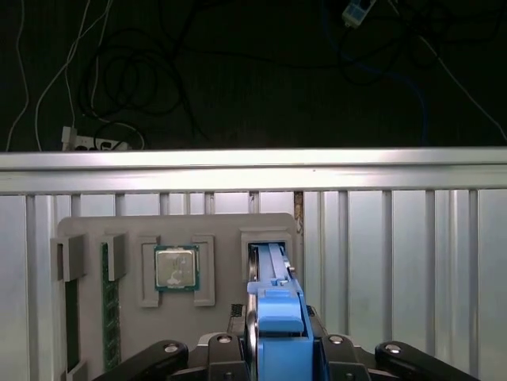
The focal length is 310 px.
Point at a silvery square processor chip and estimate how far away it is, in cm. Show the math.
Pixel: (177, 267)
Opposite edges: (176, 246), (176, 289)
Size in the image = 289 - 246 = 43 px
True size ~ 3.7 cm
Depth = focal length * true size / size in the image = 310 * 3.7 / 43 = 26.7 cm
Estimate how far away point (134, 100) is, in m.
1.109
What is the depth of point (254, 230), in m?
0.256
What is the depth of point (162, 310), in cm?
27.1
